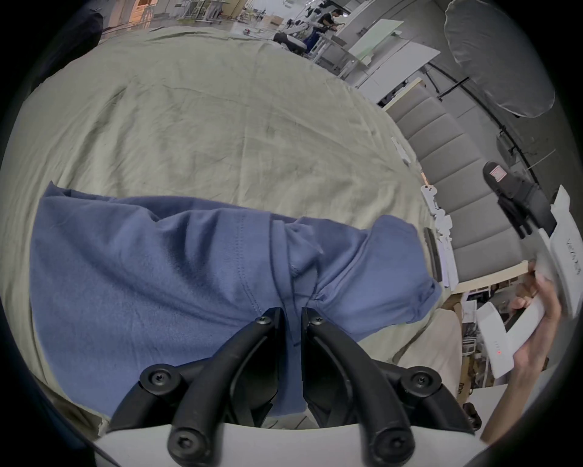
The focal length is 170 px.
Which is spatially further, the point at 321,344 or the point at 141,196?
the point at 141,196

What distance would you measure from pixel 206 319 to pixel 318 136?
29.2cm

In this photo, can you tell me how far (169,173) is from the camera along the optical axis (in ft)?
0.400

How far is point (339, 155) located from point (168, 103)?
27.3 centimetres

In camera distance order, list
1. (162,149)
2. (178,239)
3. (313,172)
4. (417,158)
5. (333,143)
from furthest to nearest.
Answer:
(417,158)
(333,143)
(313,172)
(162,149)
(178,239)

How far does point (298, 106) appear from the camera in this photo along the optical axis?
273mm

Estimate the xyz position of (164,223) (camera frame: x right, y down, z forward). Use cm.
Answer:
(-8.4, -0.7, 9.5)

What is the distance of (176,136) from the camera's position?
134 mm

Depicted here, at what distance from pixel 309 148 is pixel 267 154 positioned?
78 mm

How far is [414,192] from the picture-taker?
1.519 feet

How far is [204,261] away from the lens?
0.344ft

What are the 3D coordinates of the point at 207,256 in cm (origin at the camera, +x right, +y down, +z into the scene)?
(-5.7, 1.5, 10.6)

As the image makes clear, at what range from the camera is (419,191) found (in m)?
0.509

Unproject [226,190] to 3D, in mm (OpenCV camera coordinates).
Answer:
(-59, -40, 146)

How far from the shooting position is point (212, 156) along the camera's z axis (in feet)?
0.490

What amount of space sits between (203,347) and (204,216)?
93mm

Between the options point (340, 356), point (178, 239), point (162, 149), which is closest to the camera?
point (340, 356)

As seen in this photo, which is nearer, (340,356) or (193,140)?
(340,356)

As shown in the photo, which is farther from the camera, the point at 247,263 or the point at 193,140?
the point at 193,140

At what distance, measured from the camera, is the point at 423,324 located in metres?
0.258

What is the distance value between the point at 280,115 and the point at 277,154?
9.7 cm

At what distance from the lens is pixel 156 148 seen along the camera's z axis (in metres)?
0.119

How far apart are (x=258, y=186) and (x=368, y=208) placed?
0.182 metres
